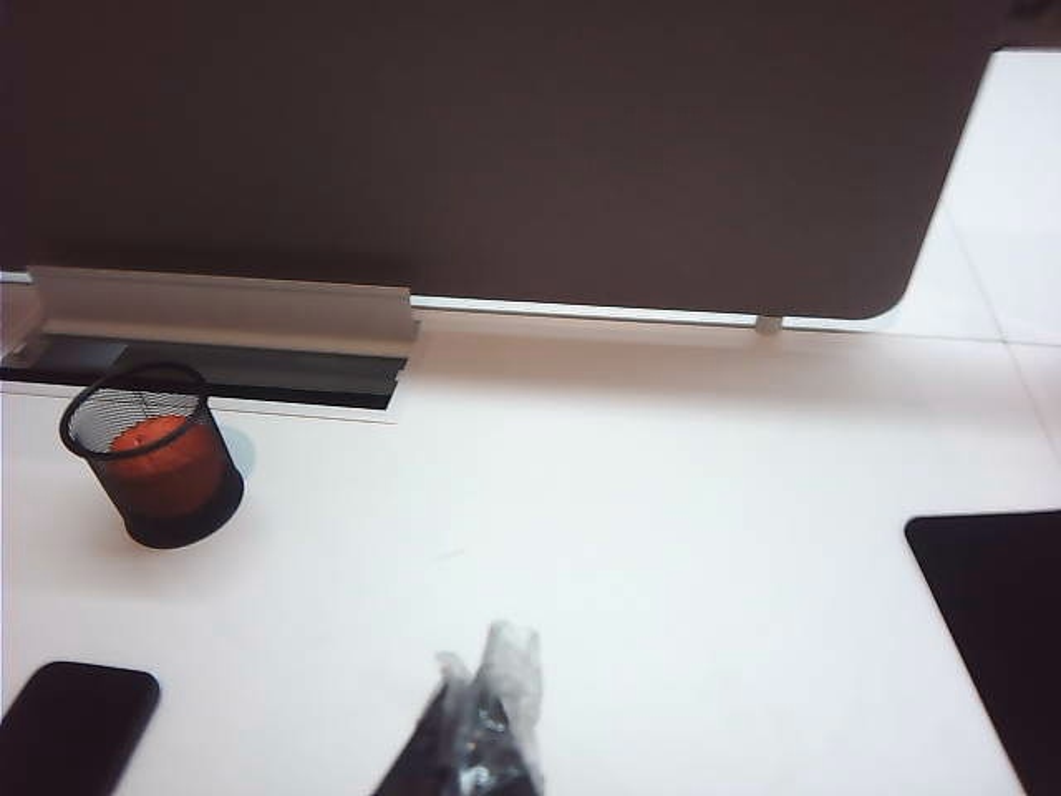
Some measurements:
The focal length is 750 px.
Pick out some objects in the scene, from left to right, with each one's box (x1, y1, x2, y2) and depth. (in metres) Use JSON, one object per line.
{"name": "black smartphone", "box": [0, 662, 159, 796], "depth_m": 0.424}
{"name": "black mesh pen holder", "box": [60, 363, 244, 549], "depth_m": 0.512}
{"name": "black tablet", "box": [905, 511, 1061, 796], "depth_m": 0.483}

